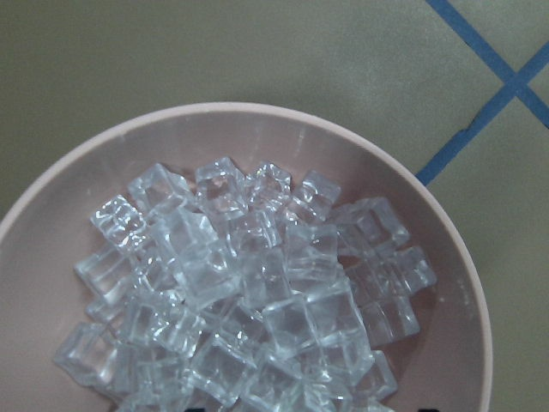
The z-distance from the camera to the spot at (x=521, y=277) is 26 cm.
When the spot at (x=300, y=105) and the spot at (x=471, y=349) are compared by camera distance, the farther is the spot at (x=300, y=105).
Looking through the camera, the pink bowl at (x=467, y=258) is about 16 cm away.
